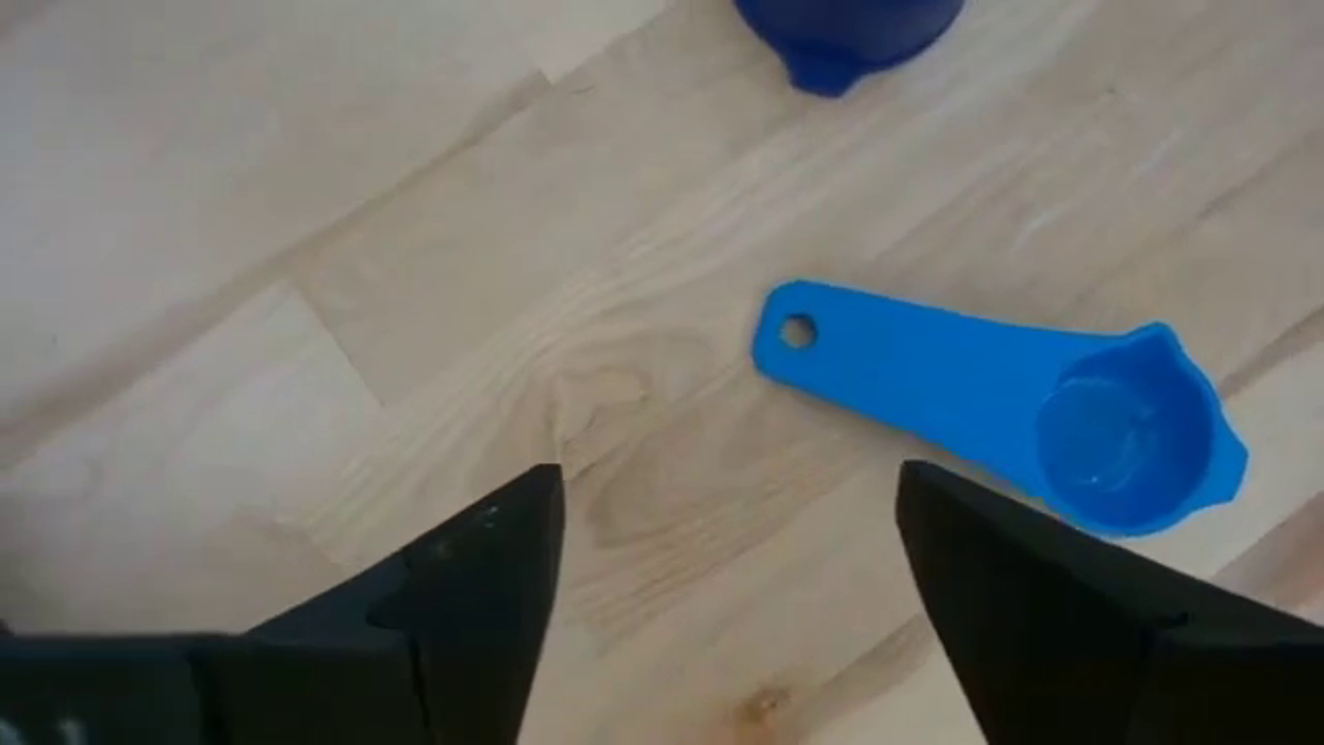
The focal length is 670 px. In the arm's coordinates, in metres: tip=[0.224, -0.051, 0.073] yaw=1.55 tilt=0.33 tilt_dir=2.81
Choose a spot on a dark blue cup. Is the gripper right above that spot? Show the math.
Dark blue cup: pixel (838, 40)
Where the gripper would land: (671, 432)
Gap right in the image ≈ 0.049 m
Gap up in the image ≈ 0.113 m
Image right, in the arm's axes = (cos(yaw), sin(yaw)) = (cos(1.55), sin(1.55)) = (0.021, 1.000)
Image up, in the arm's axes = (-sin(yaw), cos(yaw)) = (-1.000, 0.021)
Move = gap right × image right + gap up × image up = 0.049 × (0.021, 1.000) + 0.113 × (-1.000, 0.021) = (-0.112, 0.051) m
Goal = tip + move = (0.224, -0.051) + (-0.112, 0.051) = (0.112, 0.000) m
Length of the move = √((-0.112)² + 0.051²) = 0.123 m
Lined up (within 0.02 m)? 0.123 ≥ 0.02, so no
